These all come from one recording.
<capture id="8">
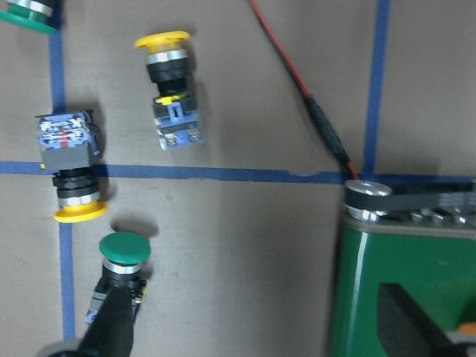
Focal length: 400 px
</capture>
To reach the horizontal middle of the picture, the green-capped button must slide right.
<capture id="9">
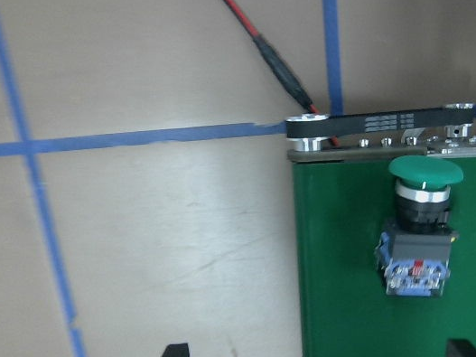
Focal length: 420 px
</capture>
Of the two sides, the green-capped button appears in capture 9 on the right.
